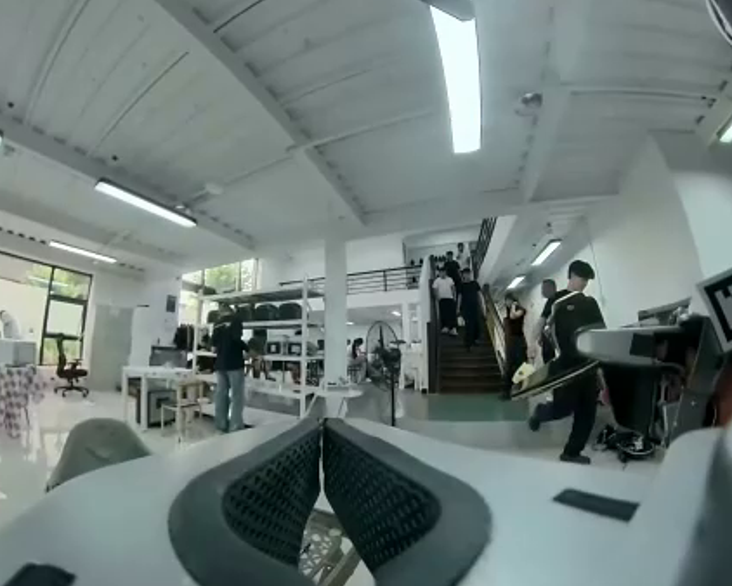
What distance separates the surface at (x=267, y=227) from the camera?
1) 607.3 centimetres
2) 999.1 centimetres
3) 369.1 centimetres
3
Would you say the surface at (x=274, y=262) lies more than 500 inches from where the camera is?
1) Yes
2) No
2
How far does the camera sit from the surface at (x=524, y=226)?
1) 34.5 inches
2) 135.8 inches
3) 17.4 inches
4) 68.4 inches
2
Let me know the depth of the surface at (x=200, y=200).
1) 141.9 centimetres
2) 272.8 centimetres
2
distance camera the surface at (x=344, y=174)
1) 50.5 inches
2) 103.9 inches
2
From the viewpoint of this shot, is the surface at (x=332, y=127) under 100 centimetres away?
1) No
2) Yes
1
